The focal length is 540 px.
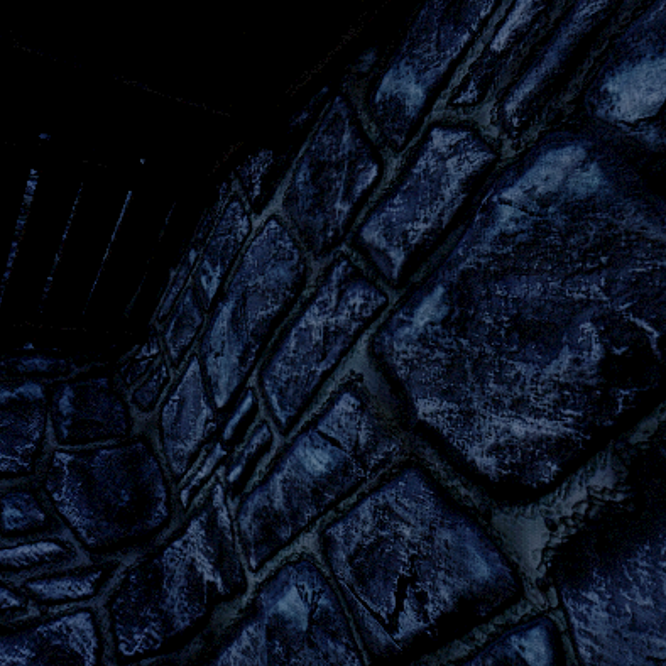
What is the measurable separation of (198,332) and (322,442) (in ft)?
4.52

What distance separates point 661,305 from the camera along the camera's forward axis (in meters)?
1.52

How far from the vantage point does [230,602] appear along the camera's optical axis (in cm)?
295

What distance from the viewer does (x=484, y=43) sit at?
1.95 m

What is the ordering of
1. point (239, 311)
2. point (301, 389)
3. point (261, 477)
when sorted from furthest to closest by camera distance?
point (239, 311), point (261, 477), point (301, 389)

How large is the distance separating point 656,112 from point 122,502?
142 inches

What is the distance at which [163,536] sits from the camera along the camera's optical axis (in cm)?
349

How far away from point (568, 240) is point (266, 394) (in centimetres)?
165

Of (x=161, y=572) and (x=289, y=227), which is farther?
(x=161, y=572)

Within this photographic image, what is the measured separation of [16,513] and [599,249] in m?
3.49

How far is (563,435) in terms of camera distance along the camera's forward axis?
1.69 metres

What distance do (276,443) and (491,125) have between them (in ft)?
5.66

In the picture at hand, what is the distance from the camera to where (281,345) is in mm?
2757

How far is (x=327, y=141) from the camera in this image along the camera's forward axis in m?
2.58

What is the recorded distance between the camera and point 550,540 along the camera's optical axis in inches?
67.1

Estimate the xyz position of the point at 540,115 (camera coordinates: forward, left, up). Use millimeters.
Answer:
(1783, -648, 700)

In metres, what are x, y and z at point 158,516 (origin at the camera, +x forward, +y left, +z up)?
(3.56, 1.18, -1.21)

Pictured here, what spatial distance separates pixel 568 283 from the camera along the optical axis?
169 centimetres

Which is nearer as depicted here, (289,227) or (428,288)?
(428,288)

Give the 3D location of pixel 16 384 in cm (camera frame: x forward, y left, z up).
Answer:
(387, 242, -39)

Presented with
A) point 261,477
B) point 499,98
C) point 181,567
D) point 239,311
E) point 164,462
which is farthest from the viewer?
point 164,462

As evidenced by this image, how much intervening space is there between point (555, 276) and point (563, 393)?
345 mm

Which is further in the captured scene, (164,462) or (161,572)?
(164,462)
